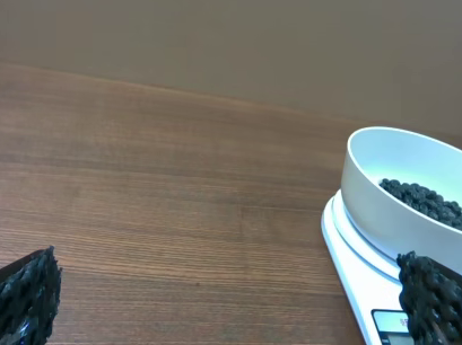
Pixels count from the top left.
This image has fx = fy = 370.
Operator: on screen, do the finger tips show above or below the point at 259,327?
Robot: Above
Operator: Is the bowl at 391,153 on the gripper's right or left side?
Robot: Right
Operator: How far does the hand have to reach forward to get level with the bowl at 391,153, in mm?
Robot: Around 282 millimetres
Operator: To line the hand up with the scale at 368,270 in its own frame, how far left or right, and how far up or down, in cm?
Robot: Right by 11.2 centimetres, then down by 16.4 centimetres
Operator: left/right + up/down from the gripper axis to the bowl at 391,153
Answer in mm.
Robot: Right by 166 millimetres, then down by 113 millimetres
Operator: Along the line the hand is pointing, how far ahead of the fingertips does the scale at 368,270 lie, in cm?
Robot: Around 16.4 centimetres
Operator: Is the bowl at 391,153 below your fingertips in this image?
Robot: No
